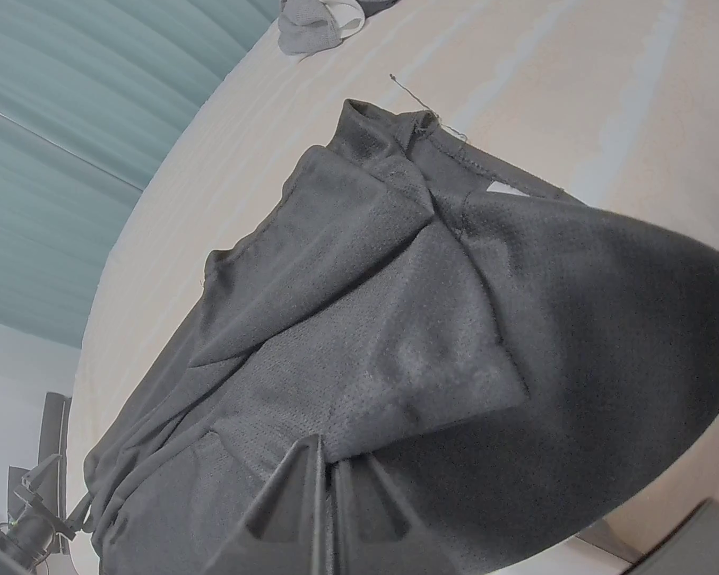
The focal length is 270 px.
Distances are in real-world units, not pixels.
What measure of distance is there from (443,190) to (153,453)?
0.892ft

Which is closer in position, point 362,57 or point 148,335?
point 362,57

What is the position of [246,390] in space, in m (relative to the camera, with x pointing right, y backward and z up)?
(-0.059, -0.132, -0.055)

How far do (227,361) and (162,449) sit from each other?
10.8cm

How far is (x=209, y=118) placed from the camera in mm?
608

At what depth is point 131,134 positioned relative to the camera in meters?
1.029

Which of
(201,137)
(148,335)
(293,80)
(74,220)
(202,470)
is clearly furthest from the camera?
(74,220)

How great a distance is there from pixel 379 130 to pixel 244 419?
6.88 inches

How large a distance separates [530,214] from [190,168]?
0.603m

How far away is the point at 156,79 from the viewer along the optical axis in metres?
0.926

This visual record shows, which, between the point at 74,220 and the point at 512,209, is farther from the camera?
the point at 74,220

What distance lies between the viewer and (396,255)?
112 millimetres

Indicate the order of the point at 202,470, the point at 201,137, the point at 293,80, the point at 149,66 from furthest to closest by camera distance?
the point at 149,66 > the point at 201,137 > the point at 293,80 > the point at 202,470

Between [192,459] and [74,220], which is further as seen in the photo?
[74,220]

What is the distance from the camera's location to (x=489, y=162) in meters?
0.114

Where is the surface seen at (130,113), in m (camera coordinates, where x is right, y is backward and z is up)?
(-1.132, -0.958, 0.915)

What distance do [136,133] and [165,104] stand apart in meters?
0.222

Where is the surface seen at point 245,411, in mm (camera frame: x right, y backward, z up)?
(-56, -124, -64)

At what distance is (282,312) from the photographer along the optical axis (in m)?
0.129

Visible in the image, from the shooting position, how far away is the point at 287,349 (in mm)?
128

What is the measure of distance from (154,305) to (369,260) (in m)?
0.342

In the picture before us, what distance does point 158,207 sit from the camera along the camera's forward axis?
0.543 m

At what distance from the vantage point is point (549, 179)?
0.099 m
